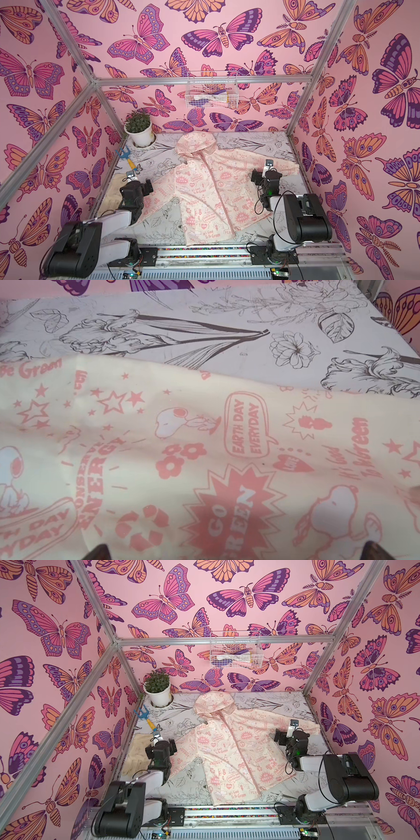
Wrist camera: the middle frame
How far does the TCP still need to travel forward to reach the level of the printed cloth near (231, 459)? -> About 2.9 inches along the axis.
